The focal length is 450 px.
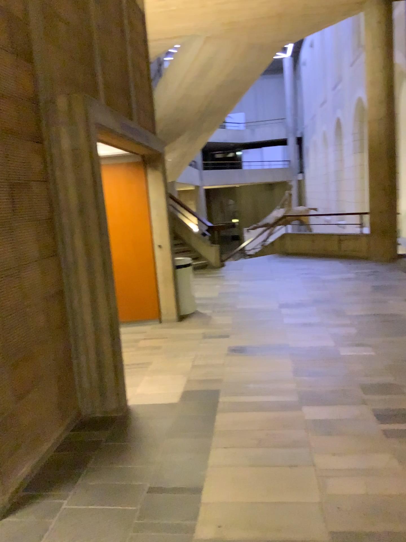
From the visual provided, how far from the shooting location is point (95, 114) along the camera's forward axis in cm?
319

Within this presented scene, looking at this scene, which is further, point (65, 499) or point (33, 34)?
point (33, 34)

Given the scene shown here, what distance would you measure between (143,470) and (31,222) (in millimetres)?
1611

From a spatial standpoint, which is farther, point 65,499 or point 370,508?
point 65,499

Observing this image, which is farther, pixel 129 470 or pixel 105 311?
pixel 105 311

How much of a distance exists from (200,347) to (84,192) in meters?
2.19

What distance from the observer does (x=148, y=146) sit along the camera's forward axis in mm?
4637

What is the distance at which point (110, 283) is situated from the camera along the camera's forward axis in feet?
10.6

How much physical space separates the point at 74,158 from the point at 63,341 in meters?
1.25

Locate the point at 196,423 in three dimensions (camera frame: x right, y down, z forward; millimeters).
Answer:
(-37, 1075, 3062)

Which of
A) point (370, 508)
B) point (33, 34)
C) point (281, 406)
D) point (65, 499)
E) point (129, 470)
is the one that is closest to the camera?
point (370, 508)

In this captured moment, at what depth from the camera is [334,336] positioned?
4559mm

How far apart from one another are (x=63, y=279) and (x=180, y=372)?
56.2 inches

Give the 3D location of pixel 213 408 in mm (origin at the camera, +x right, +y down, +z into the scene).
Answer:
(83, 1038, 3262)

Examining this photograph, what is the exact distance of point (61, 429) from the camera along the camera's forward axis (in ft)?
9.77

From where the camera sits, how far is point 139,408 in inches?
131

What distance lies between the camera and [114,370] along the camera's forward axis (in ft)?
10.9

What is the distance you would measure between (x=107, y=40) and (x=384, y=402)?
12.8 ft

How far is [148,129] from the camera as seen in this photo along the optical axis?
4570mm

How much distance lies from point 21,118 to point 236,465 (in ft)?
7.81

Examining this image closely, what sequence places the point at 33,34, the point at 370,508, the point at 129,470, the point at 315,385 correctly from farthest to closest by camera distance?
the point at 315,385 > the point at 33,34 > the point at 129,470 > the point at 370,508

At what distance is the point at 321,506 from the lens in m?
2.17

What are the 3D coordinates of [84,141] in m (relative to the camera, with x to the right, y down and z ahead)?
(-0.81, -0.85, 3.10)
